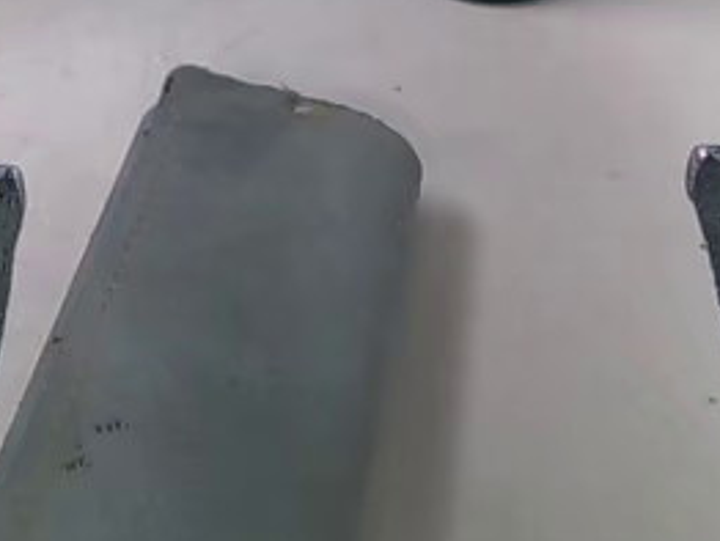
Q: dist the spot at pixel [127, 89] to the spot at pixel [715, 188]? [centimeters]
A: 15.3
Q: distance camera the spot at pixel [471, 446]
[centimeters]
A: 18.9
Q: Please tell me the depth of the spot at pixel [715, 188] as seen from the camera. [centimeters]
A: 10.5
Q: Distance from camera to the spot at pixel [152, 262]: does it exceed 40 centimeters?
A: no
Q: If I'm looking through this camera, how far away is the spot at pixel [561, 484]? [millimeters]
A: 185
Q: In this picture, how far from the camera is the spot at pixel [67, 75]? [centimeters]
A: 23.0
